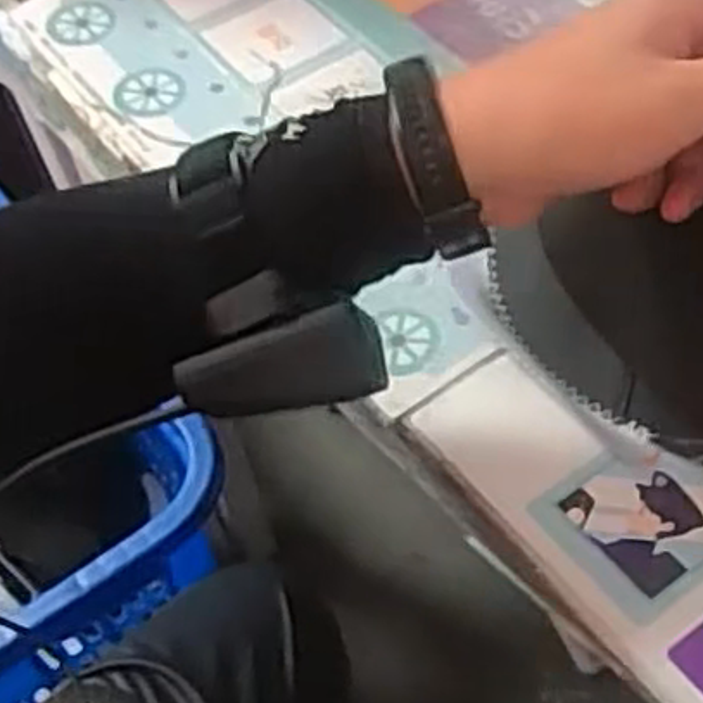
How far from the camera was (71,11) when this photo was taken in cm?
72.8

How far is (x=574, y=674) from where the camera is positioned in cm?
121.2

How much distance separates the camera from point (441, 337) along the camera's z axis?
536mm

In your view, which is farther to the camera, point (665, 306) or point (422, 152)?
point (665, 306)

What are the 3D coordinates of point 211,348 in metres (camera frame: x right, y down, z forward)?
(-0.048, 0.000, 0.403)

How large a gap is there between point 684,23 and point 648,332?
13.2cm

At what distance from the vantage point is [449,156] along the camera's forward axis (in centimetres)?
38.6

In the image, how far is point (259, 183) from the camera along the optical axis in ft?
1.331

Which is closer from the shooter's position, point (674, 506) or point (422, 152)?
point (422, 152)

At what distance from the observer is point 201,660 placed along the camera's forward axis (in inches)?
30.84

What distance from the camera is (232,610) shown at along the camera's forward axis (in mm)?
834

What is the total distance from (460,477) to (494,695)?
0.772 metres

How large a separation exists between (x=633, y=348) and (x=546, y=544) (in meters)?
0.094

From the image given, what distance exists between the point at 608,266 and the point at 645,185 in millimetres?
43

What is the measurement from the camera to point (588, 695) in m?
1.191

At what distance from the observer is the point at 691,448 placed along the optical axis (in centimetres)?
46.2

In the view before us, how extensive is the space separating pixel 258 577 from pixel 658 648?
0.518 metres

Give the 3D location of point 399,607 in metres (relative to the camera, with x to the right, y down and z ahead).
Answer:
(0.055, 0.297, 1.268)

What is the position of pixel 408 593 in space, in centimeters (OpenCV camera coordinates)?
(6.7, 28.5, 128.7)

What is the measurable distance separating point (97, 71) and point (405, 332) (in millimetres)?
273
